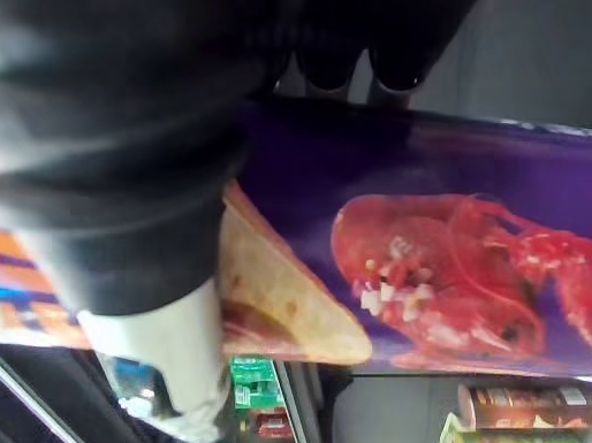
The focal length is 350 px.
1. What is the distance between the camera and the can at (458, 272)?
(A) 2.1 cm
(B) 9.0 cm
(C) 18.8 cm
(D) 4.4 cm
(B) 9.0 cm
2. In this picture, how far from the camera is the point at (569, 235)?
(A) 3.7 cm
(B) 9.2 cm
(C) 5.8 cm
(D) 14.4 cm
(B) 9.2 cm
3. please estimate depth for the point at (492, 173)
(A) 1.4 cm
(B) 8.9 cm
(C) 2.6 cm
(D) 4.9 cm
(B) 8.9 cm
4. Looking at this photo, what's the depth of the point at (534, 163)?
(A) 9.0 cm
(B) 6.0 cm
(A) 9.0 cm
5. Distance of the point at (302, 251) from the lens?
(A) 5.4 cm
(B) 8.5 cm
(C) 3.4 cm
(B) 8.5 cm
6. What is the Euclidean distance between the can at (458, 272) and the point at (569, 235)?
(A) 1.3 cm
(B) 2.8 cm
(B) 2.8 cm
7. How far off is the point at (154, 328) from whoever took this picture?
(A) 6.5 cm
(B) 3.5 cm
(A) 6.5 cm
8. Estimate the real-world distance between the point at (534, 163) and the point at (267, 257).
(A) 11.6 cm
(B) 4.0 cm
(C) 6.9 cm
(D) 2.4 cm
(C) 6.9 cm
